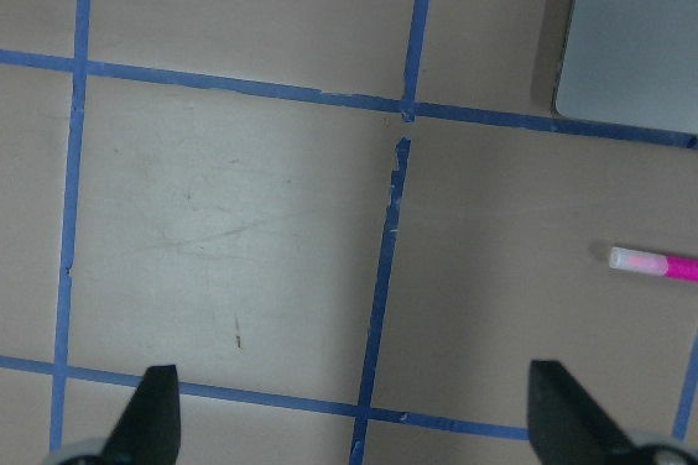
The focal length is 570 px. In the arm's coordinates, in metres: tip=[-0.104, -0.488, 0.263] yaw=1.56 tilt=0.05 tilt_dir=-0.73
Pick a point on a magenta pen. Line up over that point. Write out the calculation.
Magenta pen: pixel (628, 260)
Where the gripper would land: (333, 197)
Offset right in the picture ≈ 0.213 m
Offset up in the picture ≈ -0.045 m
Picture right, in the arm's axes = (cos(yaw), sin(yaw)) = (cos(1.56), sin(1.56)) = (0.011, 1.000)
Picture up, in the arm's axes = (-sin(yaw), cos(yaw)) = (-1.000, 0.011)
Move = offset right * picture right + offset up * picture up = 0.213 * (0.011, 1.000) + (-0.045) * (-1.000, 0.011) = (0.047, 0.213) m
Target = tip + move = (-0.104, -0.488) + (0.047, 0.213) = (-0.057, -0.275) m
Distance to move = sqrt(0.047^2 + 0.213^2) = 0.218 m
Lined up before the move (within 0.02 m)? 0.218 >= 0.02, so no
